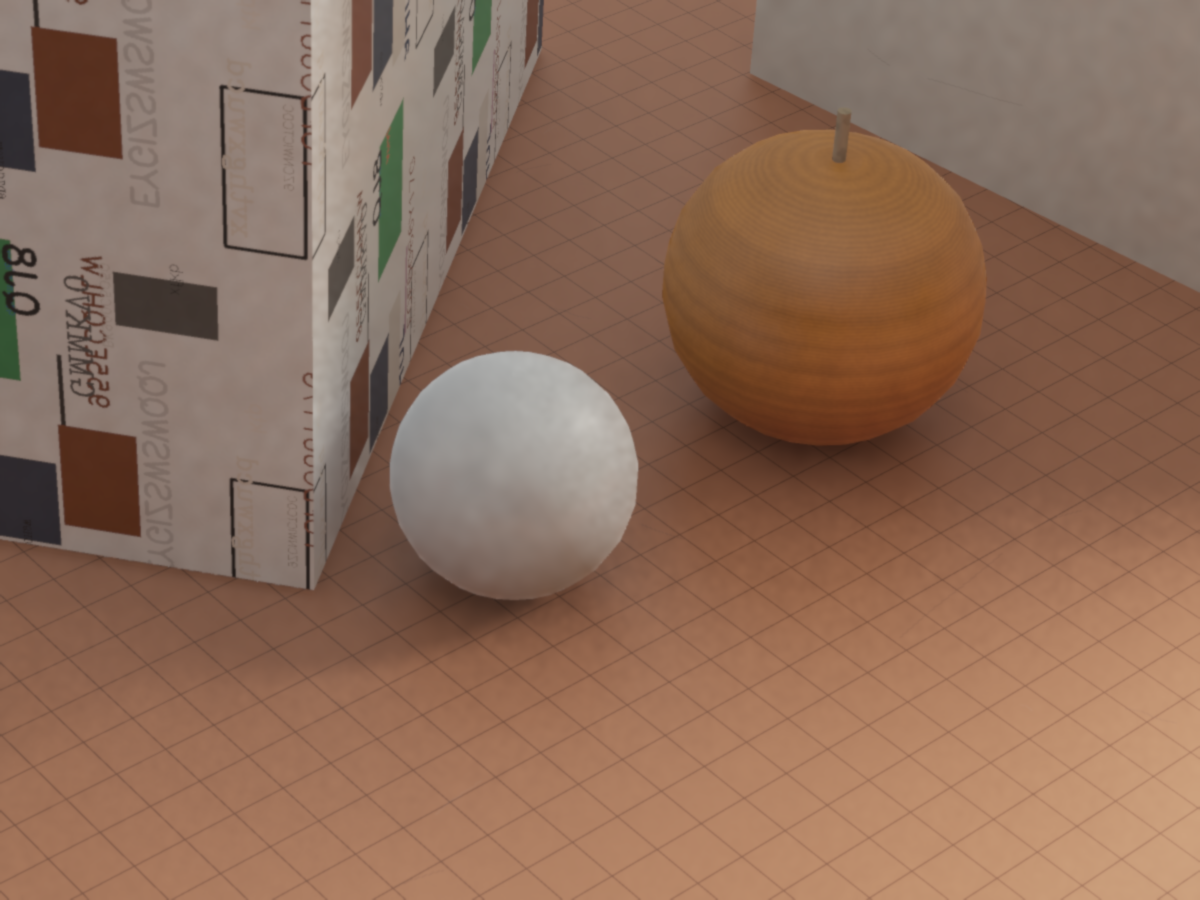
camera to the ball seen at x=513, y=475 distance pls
19.6 inches.
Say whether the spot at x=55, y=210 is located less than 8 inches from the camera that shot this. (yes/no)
No
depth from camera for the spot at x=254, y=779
Somewhere near 19.1 inches.
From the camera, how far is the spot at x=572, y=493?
It's 19.7 inches away.
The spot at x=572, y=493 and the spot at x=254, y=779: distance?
About 2.8 inches apart.
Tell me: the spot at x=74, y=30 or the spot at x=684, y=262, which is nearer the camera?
The spot at x=74, y=30 is closer.
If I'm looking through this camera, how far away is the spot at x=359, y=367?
21.0 inches, roughly.
